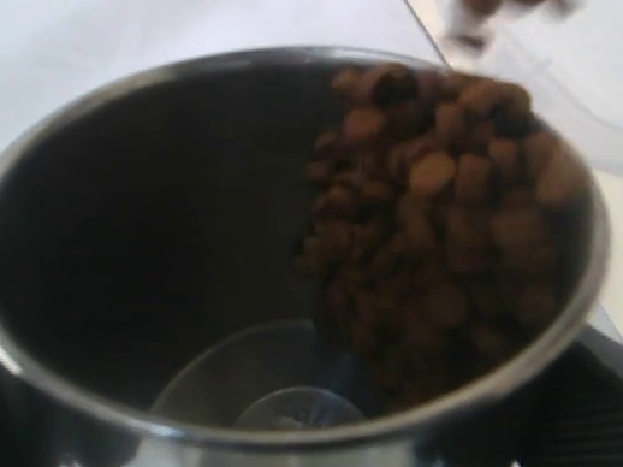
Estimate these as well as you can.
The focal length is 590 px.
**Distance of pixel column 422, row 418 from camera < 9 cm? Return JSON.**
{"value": true}

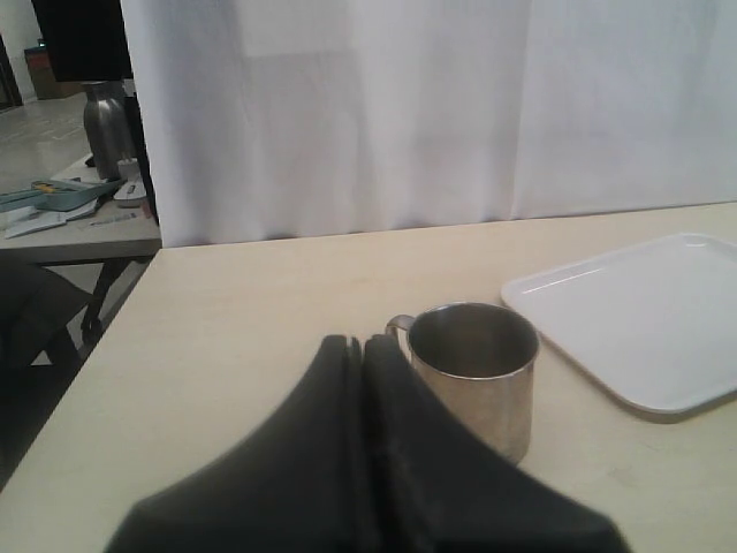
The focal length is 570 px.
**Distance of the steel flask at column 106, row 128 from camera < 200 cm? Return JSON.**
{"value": true}

